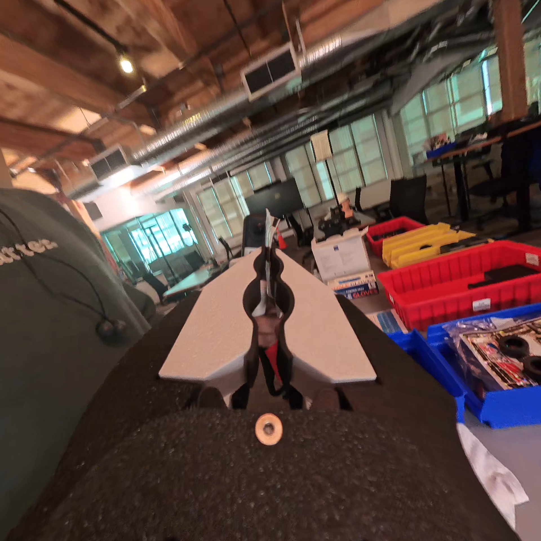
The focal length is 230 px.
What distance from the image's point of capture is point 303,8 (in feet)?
9.85

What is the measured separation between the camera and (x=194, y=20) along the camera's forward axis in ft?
8.39

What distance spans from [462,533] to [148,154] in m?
4.29

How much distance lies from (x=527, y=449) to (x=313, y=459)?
1.986ft

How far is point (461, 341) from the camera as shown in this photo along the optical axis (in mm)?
531

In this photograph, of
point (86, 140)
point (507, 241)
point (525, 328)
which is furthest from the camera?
point (86, 140)

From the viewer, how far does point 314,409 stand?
0.177 feet

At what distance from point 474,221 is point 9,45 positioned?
219.60 inches

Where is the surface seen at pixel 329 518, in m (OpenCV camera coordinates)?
(0.010, 0.042, 0.038)

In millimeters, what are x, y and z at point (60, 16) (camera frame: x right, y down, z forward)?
(-1862, -2251, 2009)

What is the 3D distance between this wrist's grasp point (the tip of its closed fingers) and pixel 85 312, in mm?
241

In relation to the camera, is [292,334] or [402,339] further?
[402,339]

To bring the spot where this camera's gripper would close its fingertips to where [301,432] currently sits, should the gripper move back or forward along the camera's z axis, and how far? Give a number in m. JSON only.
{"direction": "back", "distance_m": 0.104}

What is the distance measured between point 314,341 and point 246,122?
19.467 feet

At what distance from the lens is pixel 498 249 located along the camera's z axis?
2.536 feet

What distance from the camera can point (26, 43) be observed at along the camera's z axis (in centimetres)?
209.8

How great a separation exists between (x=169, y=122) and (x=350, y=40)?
113.69 inches

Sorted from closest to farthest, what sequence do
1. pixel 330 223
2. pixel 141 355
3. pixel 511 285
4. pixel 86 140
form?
pixel 141 355
pixel 511 285
pixel 330 223
pixel 86 140

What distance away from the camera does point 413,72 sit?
4980 millimetres

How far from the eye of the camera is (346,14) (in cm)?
299.6

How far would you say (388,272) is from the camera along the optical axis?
0.87 metres

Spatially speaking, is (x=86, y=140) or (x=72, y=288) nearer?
(x=72, y=288)

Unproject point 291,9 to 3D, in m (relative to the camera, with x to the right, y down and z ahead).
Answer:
(0.224, -2.830, 2.460)

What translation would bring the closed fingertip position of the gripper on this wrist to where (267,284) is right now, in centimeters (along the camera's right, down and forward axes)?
(-0.2, 2.5, 1.6)

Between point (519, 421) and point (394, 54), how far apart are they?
603.3 cm

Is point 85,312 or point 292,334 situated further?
point 85,312

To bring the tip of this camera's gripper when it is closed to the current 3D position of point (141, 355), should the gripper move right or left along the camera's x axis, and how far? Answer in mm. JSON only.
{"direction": "left", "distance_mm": 40}
